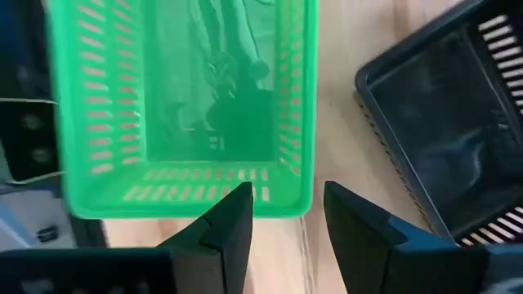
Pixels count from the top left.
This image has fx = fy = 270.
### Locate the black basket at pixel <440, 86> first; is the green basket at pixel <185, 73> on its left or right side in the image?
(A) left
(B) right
(A)

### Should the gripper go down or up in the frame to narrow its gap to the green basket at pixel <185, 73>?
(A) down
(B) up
(B)

